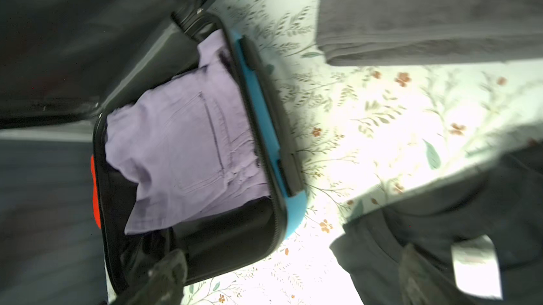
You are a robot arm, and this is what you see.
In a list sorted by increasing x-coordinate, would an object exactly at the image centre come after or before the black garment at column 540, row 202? before
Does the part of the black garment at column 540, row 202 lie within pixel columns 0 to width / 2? no
